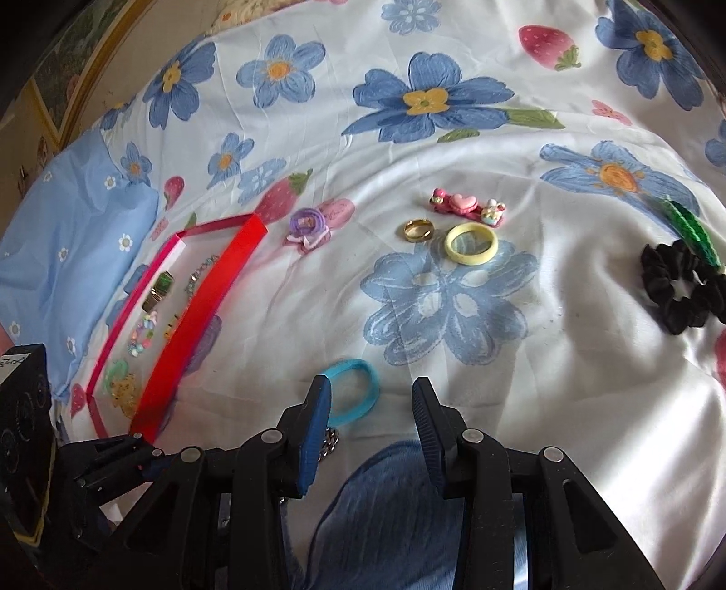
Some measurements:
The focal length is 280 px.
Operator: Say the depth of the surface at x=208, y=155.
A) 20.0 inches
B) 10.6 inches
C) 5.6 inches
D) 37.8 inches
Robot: A)
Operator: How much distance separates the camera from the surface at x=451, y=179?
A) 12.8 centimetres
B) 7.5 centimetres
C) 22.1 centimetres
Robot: C)
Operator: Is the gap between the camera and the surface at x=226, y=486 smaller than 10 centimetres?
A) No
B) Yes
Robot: B)
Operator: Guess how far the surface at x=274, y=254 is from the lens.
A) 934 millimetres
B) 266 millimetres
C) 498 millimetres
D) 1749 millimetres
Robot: B)
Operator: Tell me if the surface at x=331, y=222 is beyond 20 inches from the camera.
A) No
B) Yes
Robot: A)
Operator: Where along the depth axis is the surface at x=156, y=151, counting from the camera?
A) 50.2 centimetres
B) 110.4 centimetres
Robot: A)
